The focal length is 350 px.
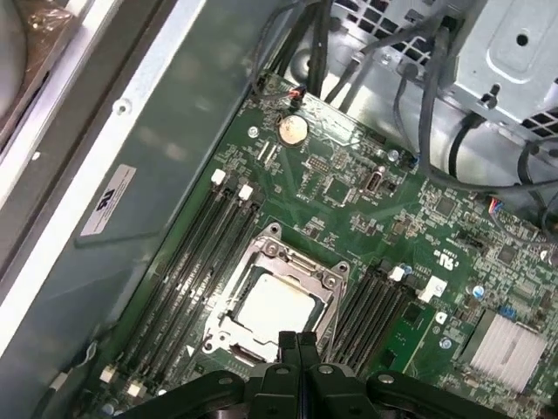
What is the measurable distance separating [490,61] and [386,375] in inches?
6.08

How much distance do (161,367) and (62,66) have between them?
233 millimetres

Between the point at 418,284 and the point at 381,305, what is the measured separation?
32 mm

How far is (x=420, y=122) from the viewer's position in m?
0.197

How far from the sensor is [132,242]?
7.21 inches

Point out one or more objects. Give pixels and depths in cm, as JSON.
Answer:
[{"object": "cpu cover", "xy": [293, 264], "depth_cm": 23.8}, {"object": "coin battery", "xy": [291, 130], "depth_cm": 23.8}]

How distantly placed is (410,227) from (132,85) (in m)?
0.210

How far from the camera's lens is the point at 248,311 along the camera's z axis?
0.234 meters

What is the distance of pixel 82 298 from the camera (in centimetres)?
16.2

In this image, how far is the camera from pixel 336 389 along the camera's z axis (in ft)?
0.320

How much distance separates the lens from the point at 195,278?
0.778ft

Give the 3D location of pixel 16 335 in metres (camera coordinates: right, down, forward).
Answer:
(-0.072, 0.034, 0.095)

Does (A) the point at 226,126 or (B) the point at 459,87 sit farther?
(A) the point at 226,126

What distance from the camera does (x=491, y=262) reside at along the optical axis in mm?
251

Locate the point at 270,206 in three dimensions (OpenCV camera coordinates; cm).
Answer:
(-0.4, -0.5, 24.3)

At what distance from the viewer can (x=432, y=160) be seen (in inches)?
10.32

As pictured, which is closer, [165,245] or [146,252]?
[146,252]

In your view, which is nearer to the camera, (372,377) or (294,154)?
(372,377)
